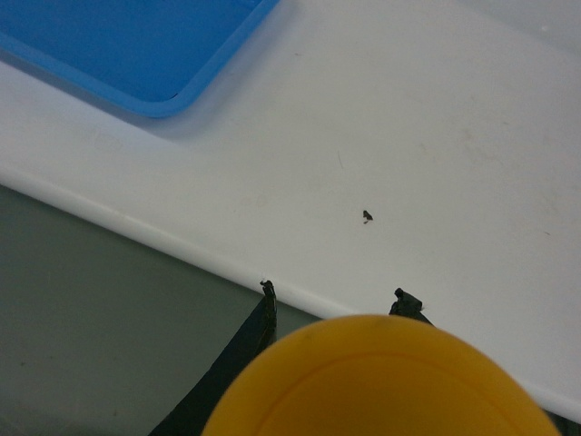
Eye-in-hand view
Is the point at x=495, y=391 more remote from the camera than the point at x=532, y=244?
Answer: No
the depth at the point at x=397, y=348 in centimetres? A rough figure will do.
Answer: 7 centimeters, roughly.
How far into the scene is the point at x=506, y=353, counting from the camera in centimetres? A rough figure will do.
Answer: The point at x=506, y=353 sits about 28 centimeters away.
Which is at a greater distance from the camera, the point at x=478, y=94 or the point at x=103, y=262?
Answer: That would be the point at x=478, y=94.
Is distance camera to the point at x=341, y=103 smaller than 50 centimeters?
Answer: Yes
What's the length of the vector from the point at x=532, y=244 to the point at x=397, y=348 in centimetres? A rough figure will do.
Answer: 34 centimeters
